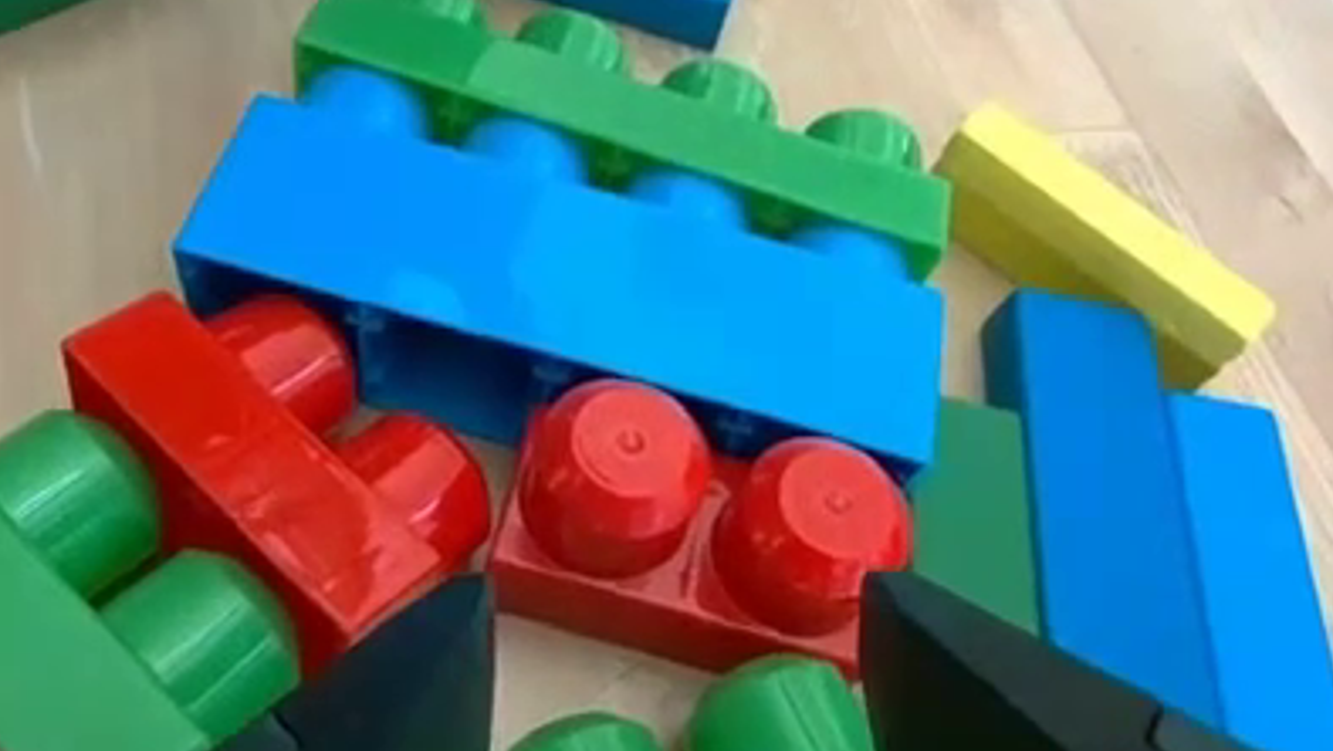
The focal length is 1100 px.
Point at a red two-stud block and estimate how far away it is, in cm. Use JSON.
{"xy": [685, 556], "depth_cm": 17.4}
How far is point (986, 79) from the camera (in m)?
0.277
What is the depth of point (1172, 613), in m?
0.190
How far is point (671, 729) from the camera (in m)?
0.179
